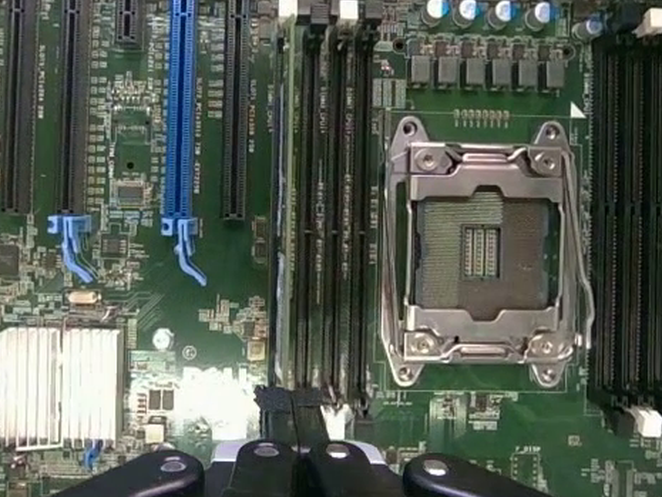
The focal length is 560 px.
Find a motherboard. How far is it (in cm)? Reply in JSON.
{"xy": [340, 126], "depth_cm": 21.8}
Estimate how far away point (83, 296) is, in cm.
21.5
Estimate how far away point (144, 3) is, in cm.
21.9
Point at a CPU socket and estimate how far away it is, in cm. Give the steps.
Position in the image: (483, 272)
Endpoints: (486, 363), (488, 143)
Size in pixels = √((488 − 486)² + (363 − 143)²) = 220 px
Actual size ≈ 8.5 cm
Depth = focal length × actual size ÷ size in pixels = 560 × 8.5 ÷ 220 = 21.6 cm
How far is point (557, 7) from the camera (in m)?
0.22
